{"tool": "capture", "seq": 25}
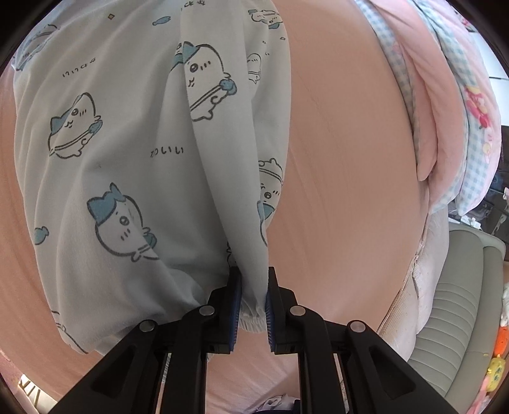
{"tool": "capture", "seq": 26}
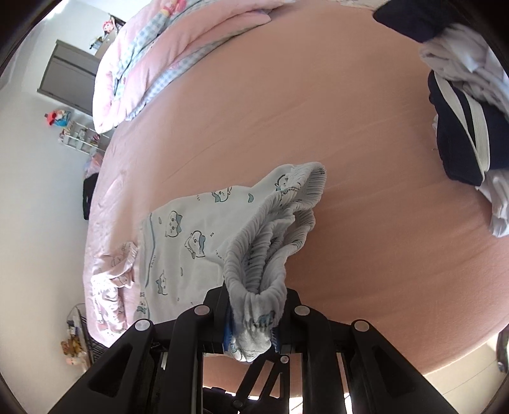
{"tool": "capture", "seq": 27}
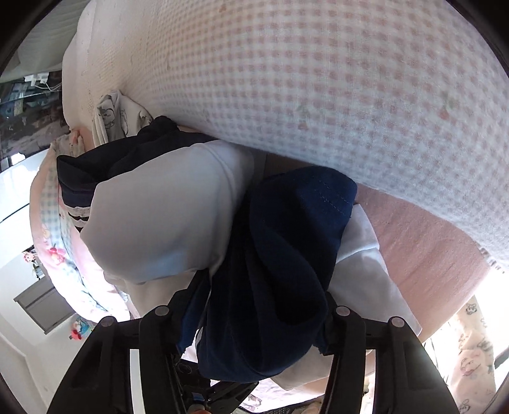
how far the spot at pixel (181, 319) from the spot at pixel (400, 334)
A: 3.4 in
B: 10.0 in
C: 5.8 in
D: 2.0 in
A: 3.4 in
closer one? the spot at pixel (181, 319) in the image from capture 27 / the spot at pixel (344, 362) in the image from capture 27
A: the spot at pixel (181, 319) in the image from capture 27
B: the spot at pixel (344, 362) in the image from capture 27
B: the spot at pixel (344, 362) in the image from capture 27
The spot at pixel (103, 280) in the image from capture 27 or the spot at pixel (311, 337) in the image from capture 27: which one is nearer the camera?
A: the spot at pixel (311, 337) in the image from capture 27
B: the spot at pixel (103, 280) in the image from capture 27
A: the spot at pixel (311, 337) in the image from capture 27
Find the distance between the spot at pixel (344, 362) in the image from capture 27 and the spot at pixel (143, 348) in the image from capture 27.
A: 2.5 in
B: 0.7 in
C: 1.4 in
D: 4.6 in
A: 2.5 in
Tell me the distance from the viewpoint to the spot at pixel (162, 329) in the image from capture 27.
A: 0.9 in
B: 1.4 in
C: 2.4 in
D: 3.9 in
C: 2.4 in
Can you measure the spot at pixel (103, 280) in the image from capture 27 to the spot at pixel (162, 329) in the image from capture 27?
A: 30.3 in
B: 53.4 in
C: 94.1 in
A: 30.3 in
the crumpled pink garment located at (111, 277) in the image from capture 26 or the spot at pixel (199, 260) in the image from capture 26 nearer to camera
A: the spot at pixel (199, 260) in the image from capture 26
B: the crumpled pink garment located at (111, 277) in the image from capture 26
A: the spot at pixel (199, 260) in the image from capture 26
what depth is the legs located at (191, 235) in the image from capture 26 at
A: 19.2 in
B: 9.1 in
B: 9.1 in
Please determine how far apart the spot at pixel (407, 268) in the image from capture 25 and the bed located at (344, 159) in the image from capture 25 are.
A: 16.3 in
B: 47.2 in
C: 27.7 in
A: 16.3 in
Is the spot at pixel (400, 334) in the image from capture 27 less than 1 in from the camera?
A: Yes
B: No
B: No
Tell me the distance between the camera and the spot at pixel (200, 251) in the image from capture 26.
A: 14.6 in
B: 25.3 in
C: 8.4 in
C: 8.4 in
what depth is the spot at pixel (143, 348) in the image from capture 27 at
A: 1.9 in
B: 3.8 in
A: 1.9 in
